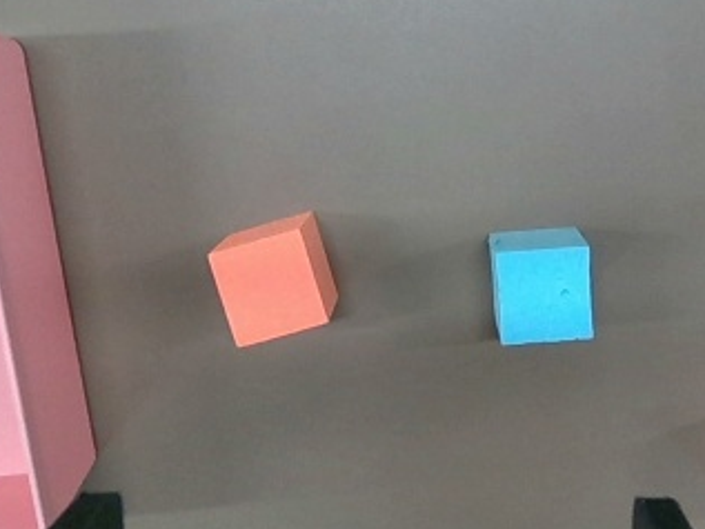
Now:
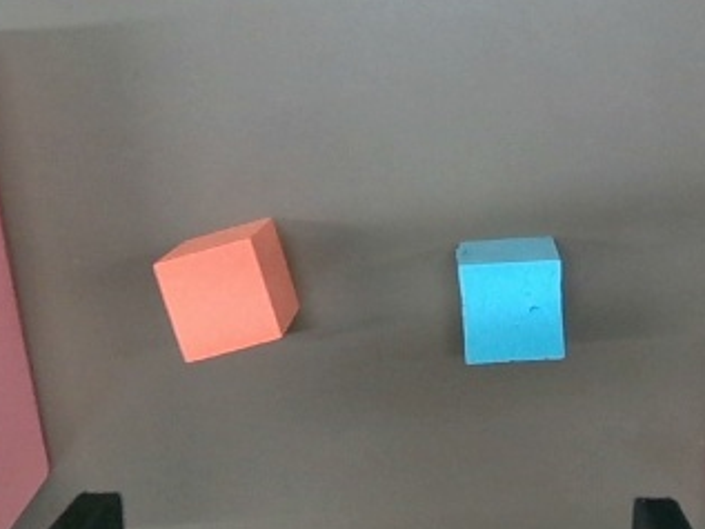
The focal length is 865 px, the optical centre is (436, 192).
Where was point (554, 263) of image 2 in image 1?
[583, 249]
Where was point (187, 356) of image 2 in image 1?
[239, 341]
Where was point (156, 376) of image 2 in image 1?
[203, 363]
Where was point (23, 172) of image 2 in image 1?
[75, 170]
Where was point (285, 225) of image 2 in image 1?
[325, 219]
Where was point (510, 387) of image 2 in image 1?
[537, 370]
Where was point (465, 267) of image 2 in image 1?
[501, 255]
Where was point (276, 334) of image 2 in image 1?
[323, 319]
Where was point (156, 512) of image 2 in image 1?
[197, 495]
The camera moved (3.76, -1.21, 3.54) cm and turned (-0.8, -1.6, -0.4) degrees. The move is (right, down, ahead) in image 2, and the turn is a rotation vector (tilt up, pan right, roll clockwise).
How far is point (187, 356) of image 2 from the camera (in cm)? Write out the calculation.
Same point in image 1: (239, 341)
Lens distortion: small
Corrected for the turn = (239, 341) rotated by (0.8, 1.6, 0.4) degrees = (264, 326)
Shift in x = 264 - 187 = 77 px
Pixels from centre = 264 - 436 = -172 px
Depth = (focal length · move right - pixels from centre · move ahead) / shift = (865 · 3.76 - (-172) · 3.54) / 77 = (3252.4 - (-608.88)) / 77 = 3861.28 / 77 = 50.1 cm
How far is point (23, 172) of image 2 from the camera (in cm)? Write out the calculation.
Same point in image 1: (75, 170)
Lens distortion: small
Corrected for the turn = (75, 170) rotated by (0.8, 1.6, 0.4) degrees = (103, 156)
Shift in x = 103 - 23 = 80 px
Pixels from centre = 103 - 436 = -333 px
Depth = (focal length · move right - pixels from centre · move ahead) / shift = (865 · 3.76 - (-333) · 3.54) / 80 = (3252.4 - (-1178.82)) / 80 = 4431.22 / 80 = 55.4 cm
